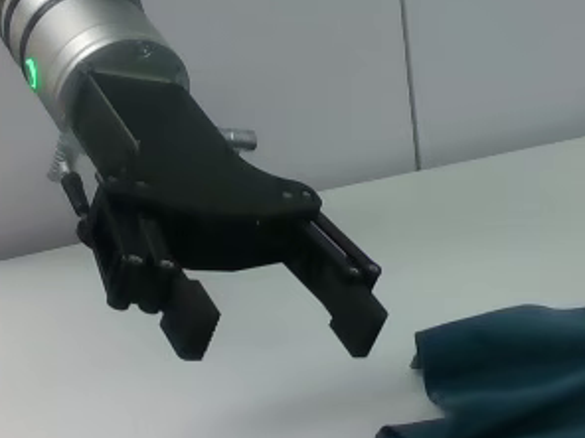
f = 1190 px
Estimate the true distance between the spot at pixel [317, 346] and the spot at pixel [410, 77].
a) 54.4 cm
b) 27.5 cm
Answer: b)
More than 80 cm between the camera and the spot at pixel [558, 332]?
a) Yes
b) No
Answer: b)
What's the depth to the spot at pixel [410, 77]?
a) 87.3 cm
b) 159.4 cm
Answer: a)
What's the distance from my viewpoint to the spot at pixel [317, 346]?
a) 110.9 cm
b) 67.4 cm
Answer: b)
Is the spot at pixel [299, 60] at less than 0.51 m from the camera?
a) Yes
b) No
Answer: b)
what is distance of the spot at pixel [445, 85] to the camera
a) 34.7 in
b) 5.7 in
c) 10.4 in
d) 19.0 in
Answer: a)
